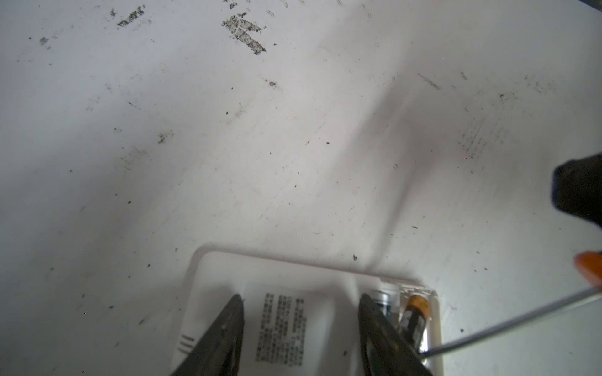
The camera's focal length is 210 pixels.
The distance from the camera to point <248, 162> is 5 in.
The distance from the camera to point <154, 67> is 6 in.
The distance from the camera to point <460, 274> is 5 in.
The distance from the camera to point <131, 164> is 5 in.
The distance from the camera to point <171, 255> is 5 in.
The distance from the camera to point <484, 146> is 6 in.
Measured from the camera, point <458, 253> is 5 in away.
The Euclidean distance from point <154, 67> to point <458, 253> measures 10 in.
